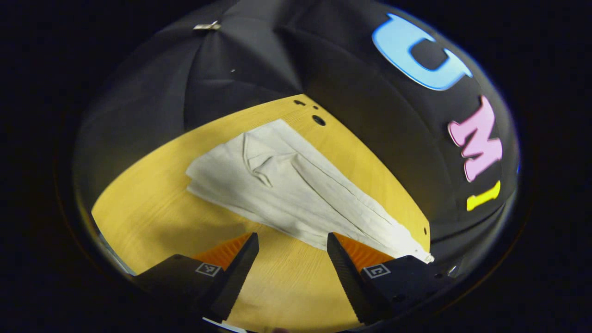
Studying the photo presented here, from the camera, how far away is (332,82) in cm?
43.9

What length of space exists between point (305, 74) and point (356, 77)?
0.201m

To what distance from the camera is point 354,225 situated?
0.823 ft

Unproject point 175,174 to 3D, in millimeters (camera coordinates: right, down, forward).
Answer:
(-160, 9, 148)

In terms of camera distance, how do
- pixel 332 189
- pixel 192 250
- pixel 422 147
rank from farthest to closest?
pixel 422 147
pixel 332 189
pixel 192 250

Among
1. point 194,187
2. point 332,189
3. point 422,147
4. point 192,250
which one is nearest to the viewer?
point 192,250

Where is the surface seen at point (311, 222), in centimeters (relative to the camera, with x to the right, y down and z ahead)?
(2.3, 9.2, 21.0)

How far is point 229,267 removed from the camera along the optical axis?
7.0 centimetres

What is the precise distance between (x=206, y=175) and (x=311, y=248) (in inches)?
7.35

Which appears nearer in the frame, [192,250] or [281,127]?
[192,250]

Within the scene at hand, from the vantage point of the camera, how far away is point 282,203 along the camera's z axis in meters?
0.204

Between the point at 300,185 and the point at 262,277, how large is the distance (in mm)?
172

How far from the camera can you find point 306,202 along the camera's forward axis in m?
0.229

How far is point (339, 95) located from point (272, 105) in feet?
0.884

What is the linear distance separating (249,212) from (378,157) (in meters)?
0.558

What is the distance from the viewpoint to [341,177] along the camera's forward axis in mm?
322

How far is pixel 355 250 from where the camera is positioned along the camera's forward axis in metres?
0.097

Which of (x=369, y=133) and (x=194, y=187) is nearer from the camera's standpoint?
(x=194, y=187)

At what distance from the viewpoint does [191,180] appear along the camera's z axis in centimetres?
15.8

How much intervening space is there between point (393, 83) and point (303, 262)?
22.20 inches

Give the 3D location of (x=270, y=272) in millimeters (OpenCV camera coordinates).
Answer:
(-31, 145, 139)

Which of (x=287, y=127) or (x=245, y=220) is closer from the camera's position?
(x=245, y=220)

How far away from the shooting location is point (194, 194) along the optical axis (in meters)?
0.151
